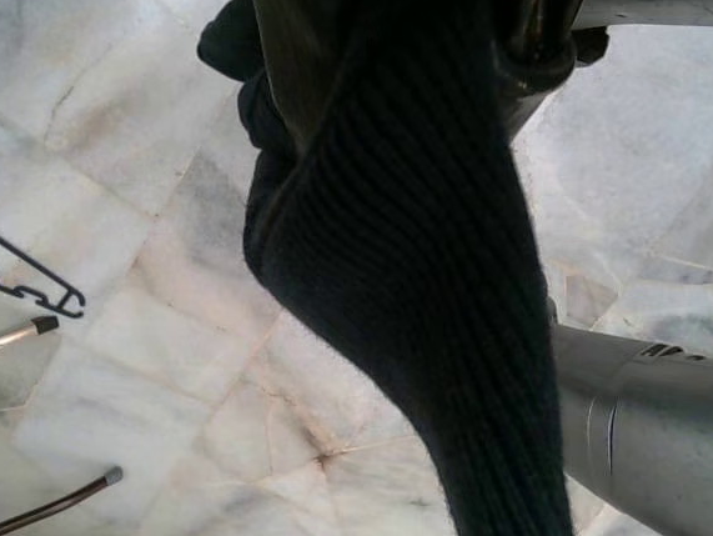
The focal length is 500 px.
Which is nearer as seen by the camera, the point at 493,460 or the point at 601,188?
the point at 493,460

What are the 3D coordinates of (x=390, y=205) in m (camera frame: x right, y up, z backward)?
(0.006, 0.010, -0.083)

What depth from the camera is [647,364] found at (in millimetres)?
261

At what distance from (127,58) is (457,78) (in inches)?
30.17

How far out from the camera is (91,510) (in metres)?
0.953

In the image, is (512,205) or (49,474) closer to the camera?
(512,205)

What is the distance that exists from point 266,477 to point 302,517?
4.65 inches

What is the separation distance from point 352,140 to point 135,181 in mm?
765

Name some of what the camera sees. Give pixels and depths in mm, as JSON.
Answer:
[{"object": "black garment", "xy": [388, 206], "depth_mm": 83}]

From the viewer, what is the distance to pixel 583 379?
27.7 centimetres

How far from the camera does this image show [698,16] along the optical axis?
243 mm

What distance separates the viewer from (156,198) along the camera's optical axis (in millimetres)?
768

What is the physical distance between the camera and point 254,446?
914mm

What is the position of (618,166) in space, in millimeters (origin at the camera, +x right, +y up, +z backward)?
(410, 158, -764)

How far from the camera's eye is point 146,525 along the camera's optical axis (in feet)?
3.175

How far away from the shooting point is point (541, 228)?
789mm

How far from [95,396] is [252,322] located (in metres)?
0.319

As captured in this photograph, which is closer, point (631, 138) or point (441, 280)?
point (441, 280)
